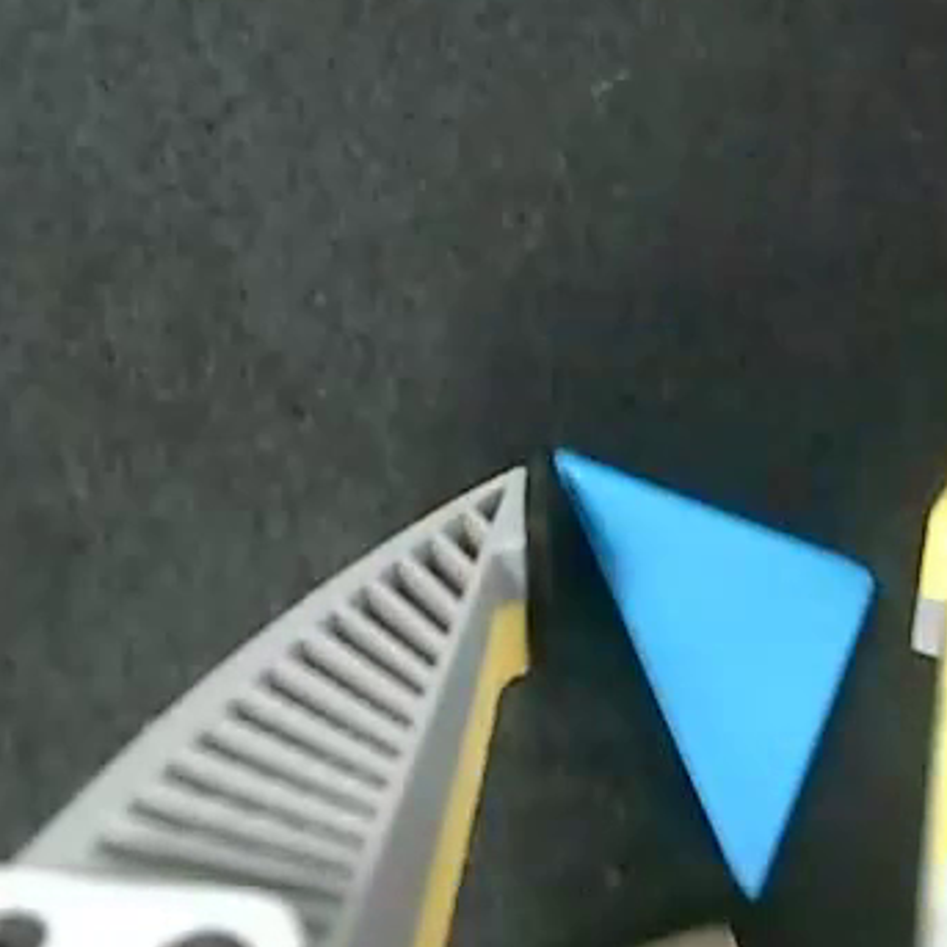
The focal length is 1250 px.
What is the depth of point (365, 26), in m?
0.12
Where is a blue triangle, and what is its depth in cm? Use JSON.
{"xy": [724, 675], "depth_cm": 12.5}
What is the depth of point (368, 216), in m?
0.13
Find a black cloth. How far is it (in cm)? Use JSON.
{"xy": [305, 89], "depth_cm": 12.5}
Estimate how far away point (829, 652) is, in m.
0.12
